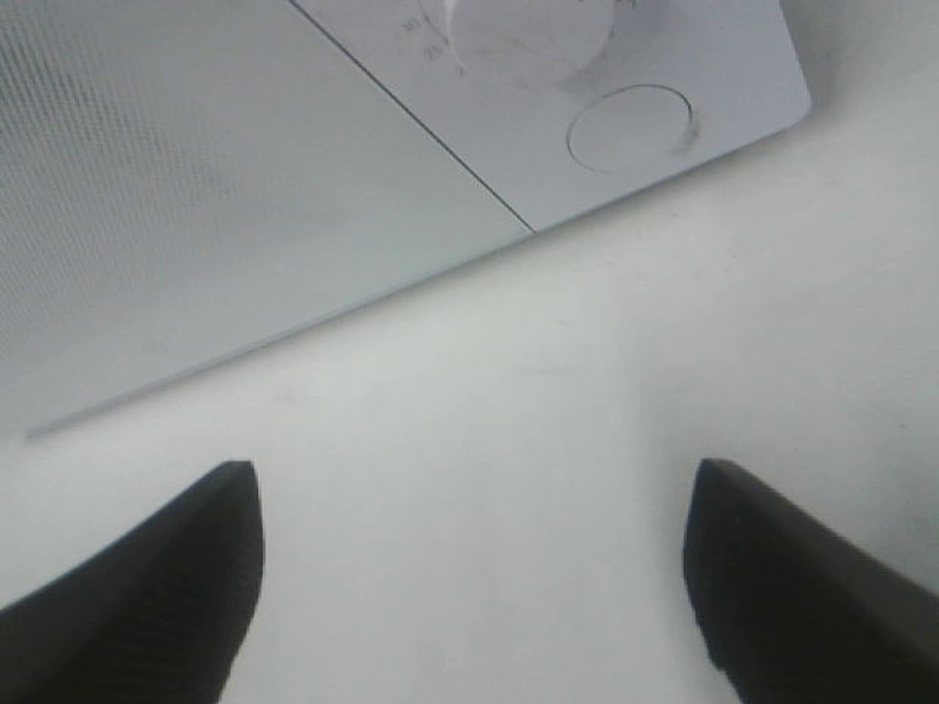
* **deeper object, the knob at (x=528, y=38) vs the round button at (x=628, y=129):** round button
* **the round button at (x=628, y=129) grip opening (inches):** 1.4
